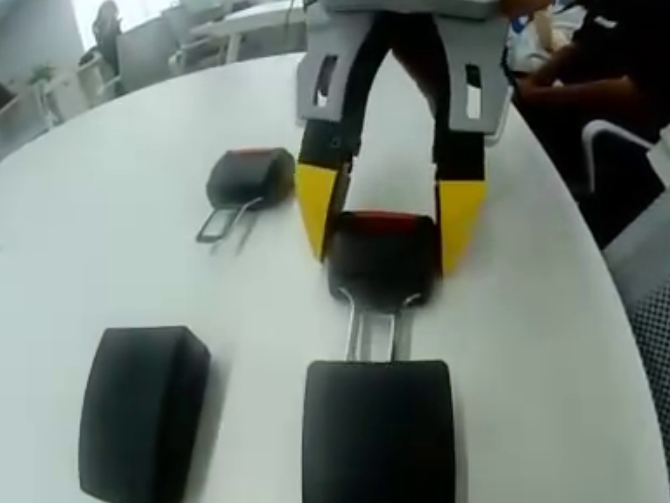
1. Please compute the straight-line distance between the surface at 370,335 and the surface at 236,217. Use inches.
The distance separating the surface at 370,335 and the surface at 236,217 is roughly 4.6 inches.
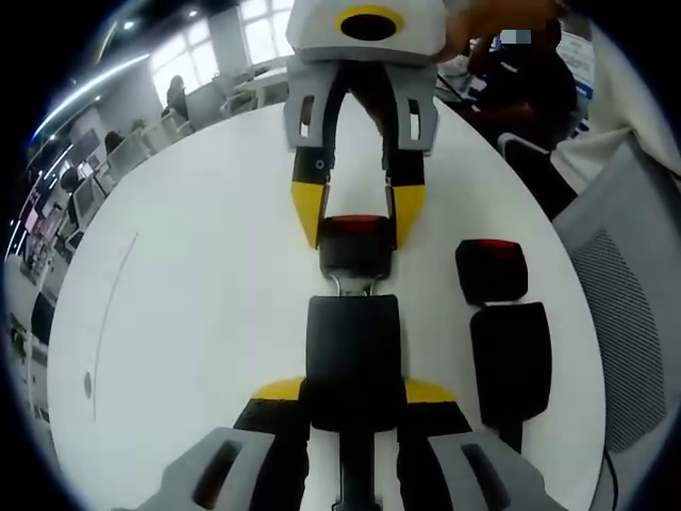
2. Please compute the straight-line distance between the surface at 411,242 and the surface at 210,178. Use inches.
The distance separating the surface at 411,242 and the surface at 210,178 is roughly 11.7 inches.
